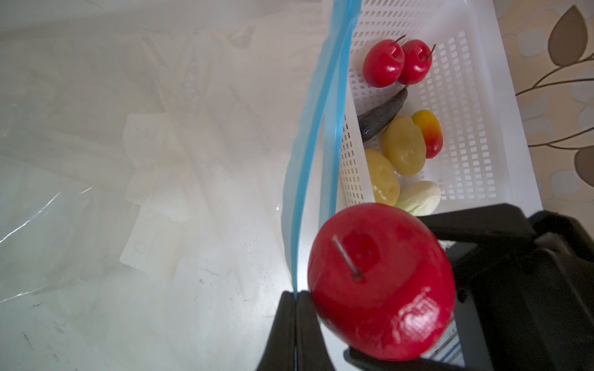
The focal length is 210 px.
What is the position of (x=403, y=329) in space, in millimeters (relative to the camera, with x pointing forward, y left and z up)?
(71, -37, -46)

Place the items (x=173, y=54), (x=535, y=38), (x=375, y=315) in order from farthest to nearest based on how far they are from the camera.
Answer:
(x=535, y=38) > (x=173, y=54) > (x=375, y=315)

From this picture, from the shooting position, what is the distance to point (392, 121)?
13.08 inches

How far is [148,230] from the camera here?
0.806ft

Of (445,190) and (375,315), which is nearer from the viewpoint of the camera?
(375,315)

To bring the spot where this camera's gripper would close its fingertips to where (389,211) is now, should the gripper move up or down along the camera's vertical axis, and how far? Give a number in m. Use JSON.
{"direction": "up", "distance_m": 0.040}

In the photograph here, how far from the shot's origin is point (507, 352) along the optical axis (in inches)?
4.02

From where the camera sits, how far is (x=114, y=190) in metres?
0.237

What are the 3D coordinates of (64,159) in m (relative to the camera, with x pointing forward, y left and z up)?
(0.223, 0.251, 0.026)

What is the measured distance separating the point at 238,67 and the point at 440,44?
12.97 inches

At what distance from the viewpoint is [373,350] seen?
7.5cm

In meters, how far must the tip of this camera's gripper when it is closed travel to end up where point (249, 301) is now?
0.220

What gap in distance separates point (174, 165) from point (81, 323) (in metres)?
0.184

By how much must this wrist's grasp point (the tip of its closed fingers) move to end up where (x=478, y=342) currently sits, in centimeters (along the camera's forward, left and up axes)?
(1.9, -10.0, -2.9)

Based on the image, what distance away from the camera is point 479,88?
0.315 meters

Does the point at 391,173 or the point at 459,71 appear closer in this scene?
the point at 391,173

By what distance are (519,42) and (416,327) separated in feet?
2.637

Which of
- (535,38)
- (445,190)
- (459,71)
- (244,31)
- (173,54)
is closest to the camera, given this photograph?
(173,54)

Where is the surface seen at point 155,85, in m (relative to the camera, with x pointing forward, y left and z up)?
(0.255, 0.174, 0.115)

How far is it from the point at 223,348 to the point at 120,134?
279 mm

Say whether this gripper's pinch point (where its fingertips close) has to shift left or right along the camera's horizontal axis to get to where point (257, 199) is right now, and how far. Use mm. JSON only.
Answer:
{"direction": "left", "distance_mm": 54}

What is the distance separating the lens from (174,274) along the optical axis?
0.831 feet

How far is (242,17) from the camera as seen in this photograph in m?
0.294

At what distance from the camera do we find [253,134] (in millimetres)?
292

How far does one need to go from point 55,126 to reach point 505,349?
406 millimetres

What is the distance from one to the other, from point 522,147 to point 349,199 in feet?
1.767
